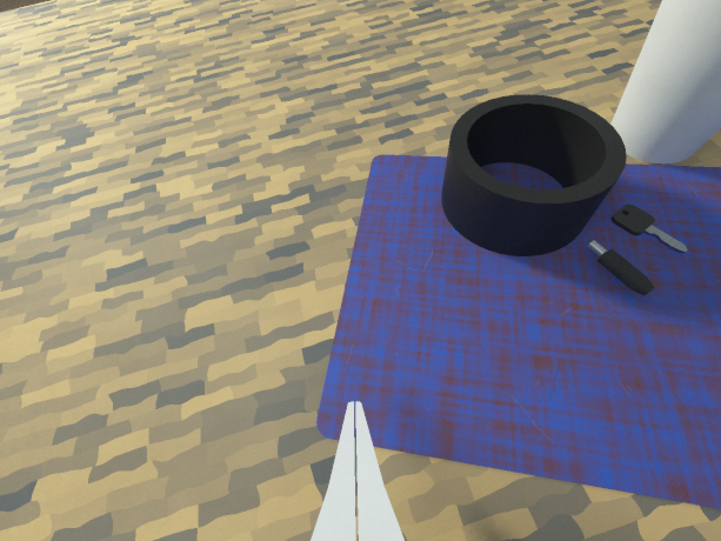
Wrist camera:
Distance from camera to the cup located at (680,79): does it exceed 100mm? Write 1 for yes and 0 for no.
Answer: 1
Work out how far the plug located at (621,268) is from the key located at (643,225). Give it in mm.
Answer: 46
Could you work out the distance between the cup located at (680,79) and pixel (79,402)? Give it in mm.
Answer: 393
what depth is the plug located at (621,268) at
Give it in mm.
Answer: 206
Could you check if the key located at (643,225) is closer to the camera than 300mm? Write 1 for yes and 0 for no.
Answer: 1
